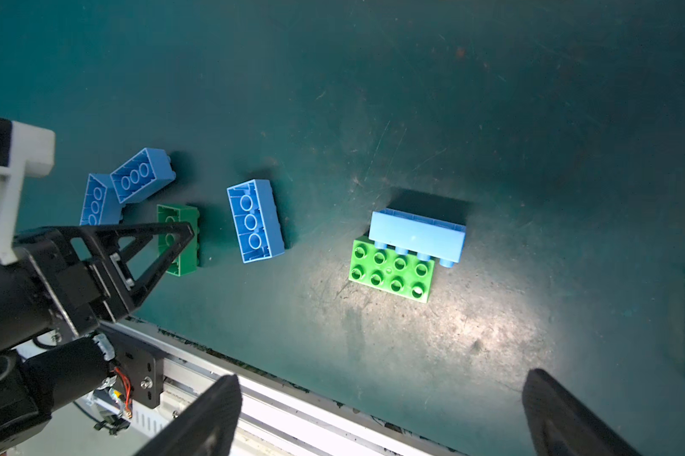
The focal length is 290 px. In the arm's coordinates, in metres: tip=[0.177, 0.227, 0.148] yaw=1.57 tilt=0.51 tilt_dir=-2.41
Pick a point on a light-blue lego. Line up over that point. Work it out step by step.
Light-blue lego: at (433, 237)
Going straight down, the gripper lands at: (424, 288)
Gap right in the picture ≈ 0.007 m
Gap up in the picture ≈ 0.036 m
Picture right, in the arm's axes = (cos(yaw), sin(yaw)) = (cos(1.57), sin(1.57)) = (0.001, 1.000)
Picture up, in the arm's axes = (-sin(yaw), cos(yaw)) = (-1.000, 0.001)
Move = gap right × picture right + gap up × picture up = 0.007 × (0.001, 1.000) + 0.036 × (-1.000, 0.001) = (-0.036, 0.007) m
Goal = tip + move = (0.177, 0.227) + (-0.036, 0.007) = (0.141, 0.234) m
Distance to move = √((-0.036)² + 0.007²) = 0.037 m
Lined up before moving (within 0.02 m)? 0.037 ≥ 0.02, so no
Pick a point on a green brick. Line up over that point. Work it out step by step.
Green brick: at (382, 269)
Going straight down, the gripper lands at: (424, 288)
Gap right in the picture ≈ -0.031 m
Gap up in the picture ≈ 0.011 m
Picture right, in the arm's axes = (cos(yaw), sin(yaw)) = (cos(1.57), sin(1.57)) = (0.001, 1.000)
Picture up, in the arm's axes = (-sin(yaw), cos(yaw)) = (-1.000, 0.001)
Move = gap right × picture right + gap up × picture up = -0.031 × (0.001, 1.000) + 0.011 × (-1.000, 0.001) = (-0.011, -0.031) m
Goal = tip + move = (0.177, 0.227) + (-0.011, -0.031) = (0.166, 0.196) m
Distance to move = √((-0.011)² + (-0.031)²) = 0.033 m
Lined up before moving (within 0.02 m)? 0.033 ≥ 0.02, so no
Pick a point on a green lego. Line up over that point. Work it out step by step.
Green lego: at (170, 212)
Going straight down, the gripper lands at: (424, 288)
Gap right in the picture ≈ -0.251 m
Gap up in the picture ≈ 0.048 m
Picture right, in the arm's axes = (cos(yaw), sin(yaw)) = (cos(1.57), sin(1.57)) = (0.001, 1.000)
Picture up, in the arm's axes = (-sin(yaw), cos(yaw)) = (-1.000, 0.001)
Move = gap right × picture right + gap up × picture up = -0.251 × (0.001, 1.000) + 0.048 × (-1.000, 0.001) = (-0.048, -0.251) m
Goal = tip + move = (0.177, 0.227) + (-0.048, -0.251) = (0.129, -0.024) m
Distance to move = √((-0.048)² + (-0.251)²) = 0.256 m
Lined up before moving (within 0.02 m)? 0.256 ≥ 0.02, so no
